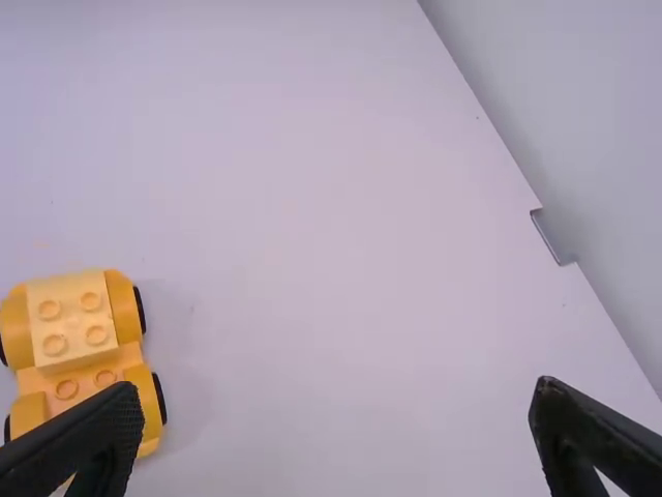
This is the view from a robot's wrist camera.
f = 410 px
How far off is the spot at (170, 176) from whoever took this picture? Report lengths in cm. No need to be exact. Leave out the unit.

27

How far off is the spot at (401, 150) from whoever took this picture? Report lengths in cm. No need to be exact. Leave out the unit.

38

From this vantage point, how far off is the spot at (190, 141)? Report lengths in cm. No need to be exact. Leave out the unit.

29

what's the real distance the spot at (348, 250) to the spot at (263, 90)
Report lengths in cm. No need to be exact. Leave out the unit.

16

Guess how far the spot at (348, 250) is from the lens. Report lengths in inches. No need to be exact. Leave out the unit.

12

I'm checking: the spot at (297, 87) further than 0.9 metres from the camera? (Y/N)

N

